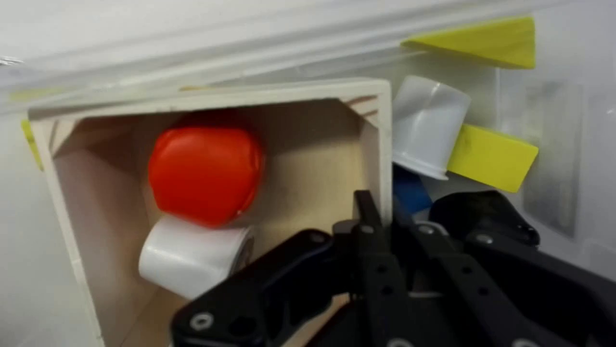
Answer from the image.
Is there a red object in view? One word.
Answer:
Yes
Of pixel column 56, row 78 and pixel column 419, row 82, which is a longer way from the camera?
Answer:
Pixel column 56, row 78, I'd say.
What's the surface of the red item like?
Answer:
It's smooth and shiny, with glossy highlights.
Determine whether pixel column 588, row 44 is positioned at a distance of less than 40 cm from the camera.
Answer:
yep
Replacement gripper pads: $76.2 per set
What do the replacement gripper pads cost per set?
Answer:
$76.2 per set
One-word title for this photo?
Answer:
Sorting
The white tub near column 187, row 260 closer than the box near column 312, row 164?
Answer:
yep
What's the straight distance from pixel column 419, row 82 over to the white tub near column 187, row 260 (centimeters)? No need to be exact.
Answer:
Around 14 cm, point to point.
